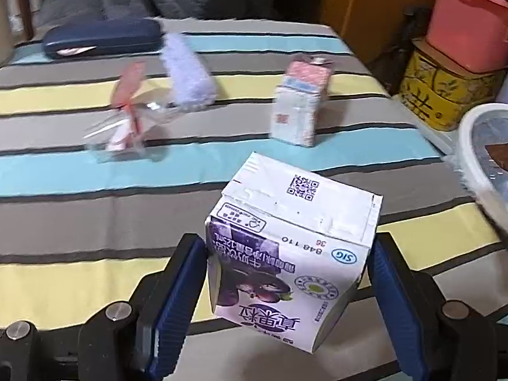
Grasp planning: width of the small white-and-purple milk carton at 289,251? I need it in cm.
Approximately 5.0 cm
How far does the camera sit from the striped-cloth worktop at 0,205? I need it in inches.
Approximately 7.7 in
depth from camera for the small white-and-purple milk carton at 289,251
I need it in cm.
Approximately 10.2 cm
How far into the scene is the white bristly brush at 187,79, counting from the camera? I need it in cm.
Approximately 31.2 cm
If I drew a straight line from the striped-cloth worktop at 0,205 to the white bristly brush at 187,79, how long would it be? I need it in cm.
Approximately 19.4 cm
